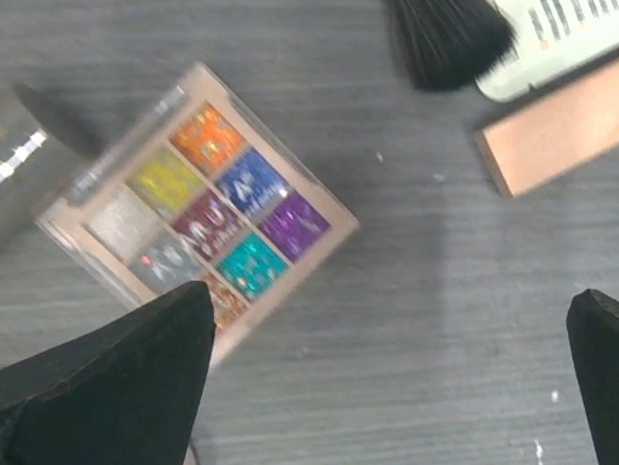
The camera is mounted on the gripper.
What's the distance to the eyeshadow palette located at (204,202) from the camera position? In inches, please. Approx. 8.0 inches
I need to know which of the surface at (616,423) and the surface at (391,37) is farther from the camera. The surface at (391,37)
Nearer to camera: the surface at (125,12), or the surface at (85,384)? The surface at (85,384)
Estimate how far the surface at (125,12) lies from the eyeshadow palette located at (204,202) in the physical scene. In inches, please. Approx. 2.5 inches
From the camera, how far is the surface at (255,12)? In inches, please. Approx. 8.0 inches
